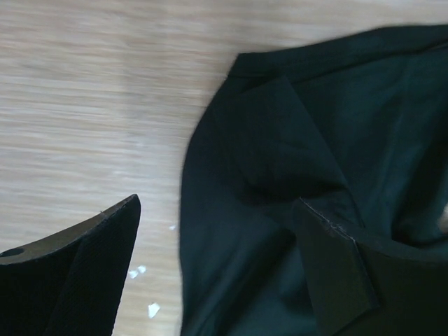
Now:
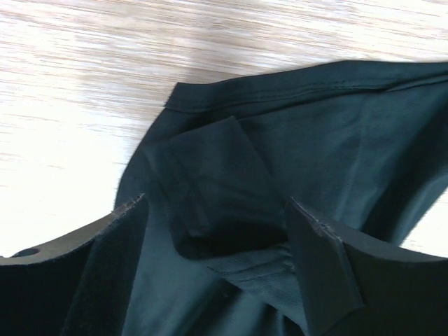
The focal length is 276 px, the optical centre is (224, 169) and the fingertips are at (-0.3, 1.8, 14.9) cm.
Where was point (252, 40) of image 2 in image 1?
[300, 17]
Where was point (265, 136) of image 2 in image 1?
[315, 97]
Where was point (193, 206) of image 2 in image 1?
[252, 159]
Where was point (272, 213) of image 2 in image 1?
[323, 165]
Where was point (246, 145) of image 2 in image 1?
[297, 104]
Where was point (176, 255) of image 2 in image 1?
[238, 206]
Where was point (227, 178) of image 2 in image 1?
[282, 132]
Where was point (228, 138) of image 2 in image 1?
[282, 97]
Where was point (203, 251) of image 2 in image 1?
[262, 201]
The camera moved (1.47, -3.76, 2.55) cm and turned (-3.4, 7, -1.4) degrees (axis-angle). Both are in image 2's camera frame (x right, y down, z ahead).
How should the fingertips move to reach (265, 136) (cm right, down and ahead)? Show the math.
Same point in image 1: (315, 97)
Lens distortion: small
With the camera's turn undone = (315, 97) rotated by (3.4, -7, 1.4) degrees = (282, 84)
Disparity in y = 84 - 136 = -52 px
Pixels from centre = 84 - 169 = -85 px
Depth = (focal length * move down - pixels from centre * move ahead) / disparity = (276 * (-3.76) - (-85) * 2.55) / (-52) = (-1037.76 - (-216.75)) / (-52) = -821.01 / (-52) = 15.8 cm
Right of the camera = (x - centre x) * depth / focal length = (265 - 224) * 15.8 / 276 = 2.3 cm
Down from the camera = (y - centre y) * depth / focal length = (136 - 169) * 15.8 / 276 = -1.9 cm
Offset = (right, down, depth) - fingertips = (2.3, -1.9, 15.8) - (-0.3, 1.8, 14.9) = (2.6, -3.7, 0.9) cm
Between the fingers? no
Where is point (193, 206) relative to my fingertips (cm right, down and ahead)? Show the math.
Same point in image 1: (252, 159)
Lens distortion: small
With the camera's turn undone = (252, 159) rotated by (3.4, -7, 1.4) degrees = (219, 143)
Disparity in y = 143 - 206 = -63 px
Pixels from centre = 143 - 169 = -26 px
Depth = (focal length * move down - pixels from centre * move ahead) / disparity = (276 * (-3.76) - (-26) * 2.55) / (-63) = (-1037.76 - (-66.3)) / (-63) = -971.46 / (-63) = 15.4 cm
Right of the camera = (x - centre x) * depth / focal length = (193 - 224) * 15.4 / 276 = -1.7 cm
Down from the camera = (y - centre y) * depth / focal length = (206 - 169) * 15.4 / 276 = 2.1 cm
Offset = (right, down, depth) - fingertips = (-1.7, 2.1, 15.4) - (-0.3, 1.8, 14.9) = (-1.4, 0.3, 0.5) cm
Between the fingers? yes
